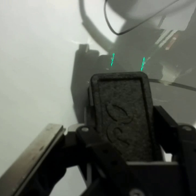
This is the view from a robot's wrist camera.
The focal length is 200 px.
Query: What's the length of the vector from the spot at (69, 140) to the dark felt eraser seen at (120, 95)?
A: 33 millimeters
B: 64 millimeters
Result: B: 64 millimeters
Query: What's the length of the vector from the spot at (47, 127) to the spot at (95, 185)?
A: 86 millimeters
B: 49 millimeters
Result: B: 49 millimeters
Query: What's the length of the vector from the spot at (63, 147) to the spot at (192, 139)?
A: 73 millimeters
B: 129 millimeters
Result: A: 73 millimeters
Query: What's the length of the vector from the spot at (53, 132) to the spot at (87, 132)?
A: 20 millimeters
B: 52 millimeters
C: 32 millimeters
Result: A: 20 millimeters
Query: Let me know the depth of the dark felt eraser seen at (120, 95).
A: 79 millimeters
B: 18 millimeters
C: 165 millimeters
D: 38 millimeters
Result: C: 165 millimeters
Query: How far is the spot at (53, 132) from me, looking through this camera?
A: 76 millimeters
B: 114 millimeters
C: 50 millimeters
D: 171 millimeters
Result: B: 114 millimeters
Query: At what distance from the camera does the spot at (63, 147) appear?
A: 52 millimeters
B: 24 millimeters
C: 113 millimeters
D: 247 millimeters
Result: C: 113 millimeters
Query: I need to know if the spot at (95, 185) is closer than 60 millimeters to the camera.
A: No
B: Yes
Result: A: No
